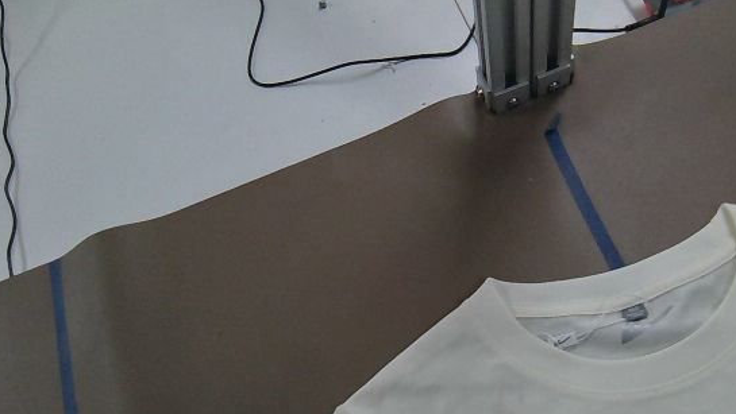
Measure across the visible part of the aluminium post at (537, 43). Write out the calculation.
True size: about 7.0 cm
Endpoints: (477, 43), (573, 43)
Size in pixels = 573 - 477 = 96 px
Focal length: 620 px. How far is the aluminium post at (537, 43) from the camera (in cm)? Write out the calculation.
Distance = focal length * true size / size in pixels = 620 * 7.0 / 96 = 45.2 cm
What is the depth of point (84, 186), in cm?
65.8
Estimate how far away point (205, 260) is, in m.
0.477
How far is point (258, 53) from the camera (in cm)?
68.6
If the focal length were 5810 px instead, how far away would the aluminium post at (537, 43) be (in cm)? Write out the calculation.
Distance = focal length * true size / size in pixels = 5810 * 7.0 / 96 = 423.6 cm
